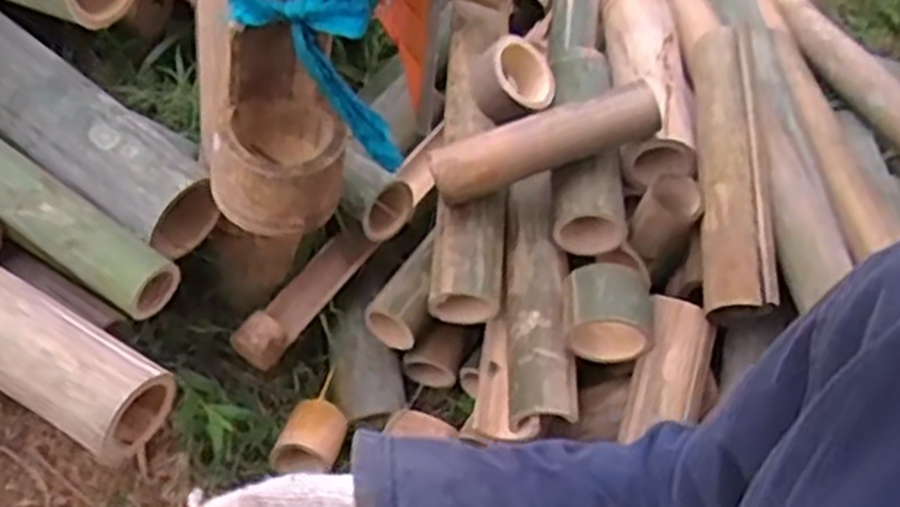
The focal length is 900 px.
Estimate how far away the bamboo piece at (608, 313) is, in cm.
79.0
